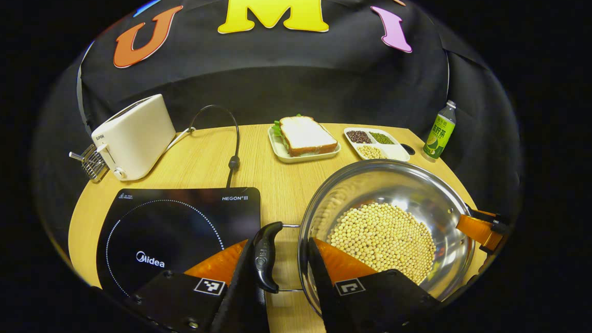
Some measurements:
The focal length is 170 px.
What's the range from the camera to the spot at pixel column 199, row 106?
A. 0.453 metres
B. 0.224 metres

A

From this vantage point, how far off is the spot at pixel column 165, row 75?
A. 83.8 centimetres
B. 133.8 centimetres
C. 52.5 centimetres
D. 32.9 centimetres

D

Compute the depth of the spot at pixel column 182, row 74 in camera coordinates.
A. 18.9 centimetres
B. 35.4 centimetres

B

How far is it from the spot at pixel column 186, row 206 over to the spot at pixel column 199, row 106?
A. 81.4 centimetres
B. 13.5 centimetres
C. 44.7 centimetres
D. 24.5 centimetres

C

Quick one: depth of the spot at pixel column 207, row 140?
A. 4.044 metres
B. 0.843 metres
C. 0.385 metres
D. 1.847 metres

C

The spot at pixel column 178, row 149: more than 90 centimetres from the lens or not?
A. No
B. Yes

A

